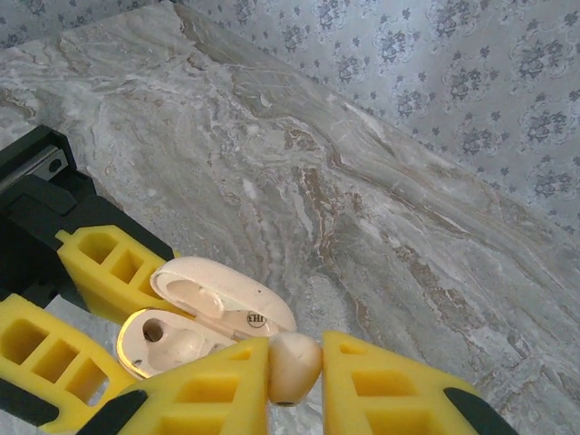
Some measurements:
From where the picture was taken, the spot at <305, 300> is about 14.3 in away.
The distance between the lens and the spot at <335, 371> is 2.8 in.
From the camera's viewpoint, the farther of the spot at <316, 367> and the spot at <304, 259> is the spot at <304, 259>.
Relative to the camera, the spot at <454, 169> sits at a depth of 20.7 in.
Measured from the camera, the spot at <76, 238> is 4.7 in away.
